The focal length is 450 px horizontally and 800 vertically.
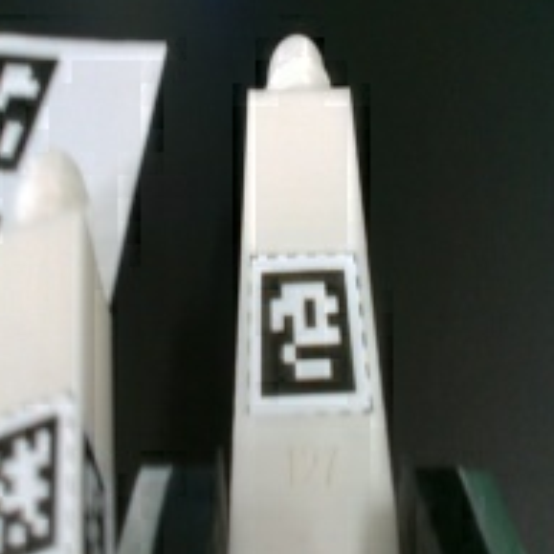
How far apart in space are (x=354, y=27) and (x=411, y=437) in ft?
0.451

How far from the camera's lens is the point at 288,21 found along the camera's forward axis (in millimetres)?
238

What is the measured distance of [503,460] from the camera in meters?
0.141

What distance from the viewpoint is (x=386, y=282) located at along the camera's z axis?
16.9cm

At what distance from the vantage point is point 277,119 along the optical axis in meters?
0.122

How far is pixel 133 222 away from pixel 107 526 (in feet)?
0.244

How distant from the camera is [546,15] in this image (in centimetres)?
24.2

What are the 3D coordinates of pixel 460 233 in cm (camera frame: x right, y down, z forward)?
(7.3, -1.0, 17.8)

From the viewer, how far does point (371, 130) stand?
20.3cm

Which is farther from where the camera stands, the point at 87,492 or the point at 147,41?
the point at 147,41

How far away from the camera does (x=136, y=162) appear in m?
0.194

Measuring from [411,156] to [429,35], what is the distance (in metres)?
0.058

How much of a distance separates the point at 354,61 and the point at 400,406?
0.113 m

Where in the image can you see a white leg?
(308, 262)

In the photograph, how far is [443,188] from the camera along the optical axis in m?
0.188

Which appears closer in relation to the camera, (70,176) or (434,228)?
(70,176)

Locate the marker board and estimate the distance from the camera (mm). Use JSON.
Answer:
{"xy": [44, 119], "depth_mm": 206}

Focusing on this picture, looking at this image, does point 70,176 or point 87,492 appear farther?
point 70,176

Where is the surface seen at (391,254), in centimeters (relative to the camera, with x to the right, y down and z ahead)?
(4.4, -0.5, 17.4)
